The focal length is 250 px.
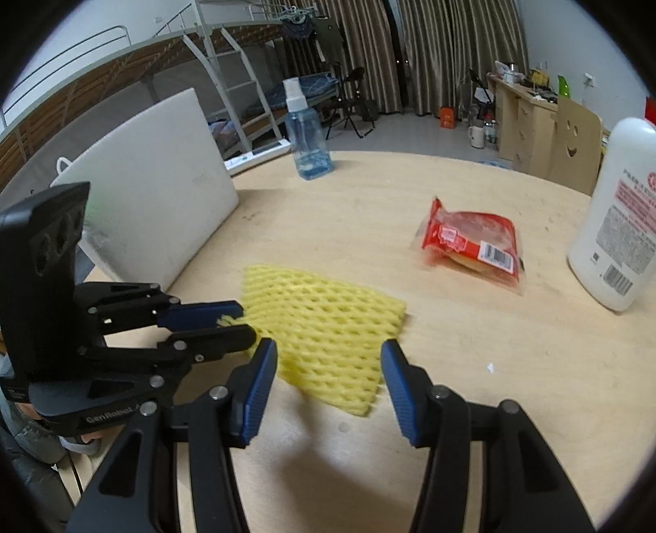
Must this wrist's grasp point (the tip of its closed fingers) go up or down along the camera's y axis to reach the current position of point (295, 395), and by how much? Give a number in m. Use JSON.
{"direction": "down", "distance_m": 0.030}

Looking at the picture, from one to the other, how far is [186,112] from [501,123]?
2353mm

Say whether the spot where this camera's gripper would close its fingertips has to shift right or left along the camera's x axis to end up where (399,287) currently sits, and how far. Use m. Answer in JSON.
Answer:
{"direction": "right", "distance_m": 0.047}

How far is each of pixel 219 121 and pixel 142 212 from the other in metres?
1.590

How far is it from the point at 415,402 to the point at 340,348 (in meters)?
0.066

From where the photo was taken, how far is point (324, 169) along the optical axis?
286 mm

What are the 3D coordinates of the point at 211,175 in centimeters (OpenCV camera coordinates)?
(-12.5, -11.2, 23.6)

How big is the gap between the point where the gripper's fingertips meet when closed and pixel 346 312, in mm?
25

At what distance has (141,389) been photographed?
7.7cm

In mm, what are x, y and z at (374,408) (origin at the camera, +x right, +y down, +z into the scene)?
(24, 68, 118)

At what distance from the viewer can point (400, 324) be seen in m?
0.141

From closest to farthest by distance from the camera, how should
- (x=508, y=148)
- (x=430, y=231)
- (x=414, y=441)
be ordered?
(x=414, y=441)
(x=430, y=231)
(x=508, y=148)

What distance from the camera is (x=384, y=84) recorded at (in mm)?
2484

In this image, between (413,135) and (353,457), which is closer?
(353,457)

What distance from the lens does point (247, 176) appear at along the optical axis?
344 mm

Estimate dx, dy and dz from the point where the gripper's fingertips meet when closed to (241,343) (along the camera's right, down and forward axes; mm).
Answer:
(-49, 0, 4)

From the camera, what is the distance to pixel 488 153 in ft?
5.689

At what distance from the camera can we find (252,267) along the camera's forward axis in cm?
18.7

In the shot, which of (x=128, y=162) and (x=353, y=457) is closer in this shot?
(x=353, y=457)

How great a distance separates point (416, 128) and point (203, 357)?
9.713 ft

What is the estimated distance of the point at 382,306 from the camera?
143 mm

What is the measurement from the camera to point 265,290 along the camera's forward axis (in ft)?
0.551

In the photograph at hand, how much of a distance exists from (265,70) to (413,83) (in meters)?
2.032

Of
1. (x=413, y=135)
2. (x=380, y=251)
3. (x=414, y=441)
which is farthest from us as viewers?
(x=413, y=135)

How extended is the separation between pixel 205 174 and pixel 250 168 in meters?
0.152

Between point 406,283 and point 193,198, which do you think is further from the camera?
point 193,198

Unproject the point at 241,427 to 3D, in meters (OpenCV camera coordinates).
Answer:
(-0.026, 0.045, 0.063)
